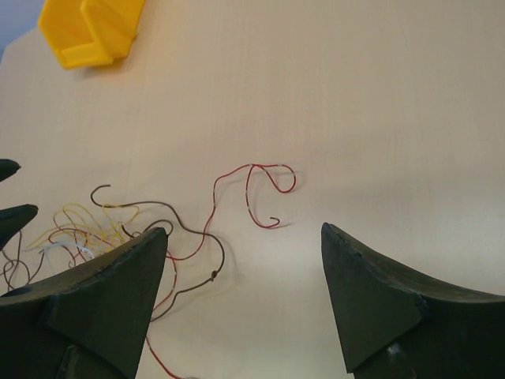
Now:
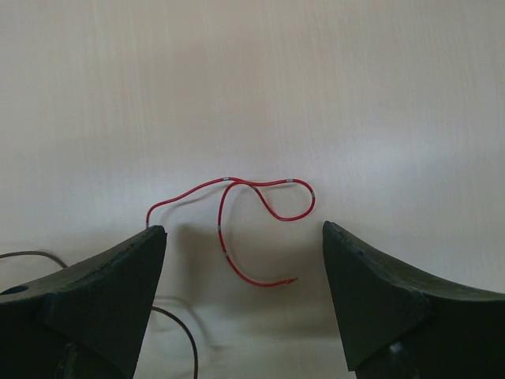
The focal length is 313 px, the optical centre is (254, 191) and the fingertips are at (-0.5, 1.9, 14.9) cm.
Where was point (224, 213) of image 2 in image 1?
[252, 188]
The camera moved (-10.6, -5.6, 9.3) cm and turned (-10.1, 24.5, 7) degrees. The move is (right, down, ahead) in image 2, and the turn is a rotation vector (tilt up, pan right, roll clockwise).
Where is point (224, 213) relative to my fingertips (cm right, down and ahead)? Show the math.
Match in image 1: (252, 188)
Lens distortion: small
Without the rotation = (252, 188) rotated by (10.1, -24.5, -7) degrees = (103, 137)
Parallax in x = 103 - 224 = -121 px
Pixels from centre = 103 - 254 = -151 px
Depth = (focal length * move right - pixels from centre * move ahead) / parallax = (313 * (-10.6) - (-151) * 9.3) / (-121) = (-3317.8 - (-1404.3)) / (-121) = -1913.5 / (-121) = 15.8 cm
Right of the camera = (x - centre x) * depth / focal length = (224 - 254) * 15.8 / 313 = -1.5 cm
Down from the camera = (y - centre y) * depth / focal length = (213 - 191) * 15.8 / 313 = 1.1 cm
From the fingertips = (right, down, depth) - fingertips = (-1.5, 1.1, 15.8) - (-0.5, 1.9, 14.9) = (-1.0, -0.8, 0.9) cm
Between the fingers? maybe
